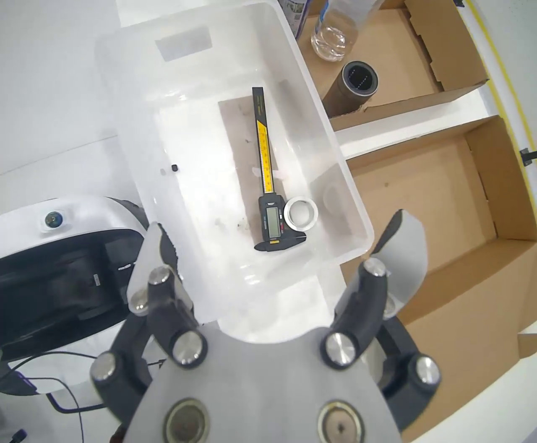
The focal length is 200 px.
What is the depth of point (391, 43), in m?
0.331
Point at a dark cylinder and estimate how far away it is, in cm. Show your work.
Pixel: (353, 83)
Endpoints: (336, 78), (362, 104)
Apparent size = √((362 - 336)² + (104 - 78)²) = 37 px
Physical size ≈ 4.7 cm
Distance from the camera = focal length · physical size / apparent size = 200 · 4.7 / 37 = 25.4 cm
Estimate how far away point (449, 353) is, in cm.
26.4
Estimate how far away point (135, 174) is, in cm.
17.8
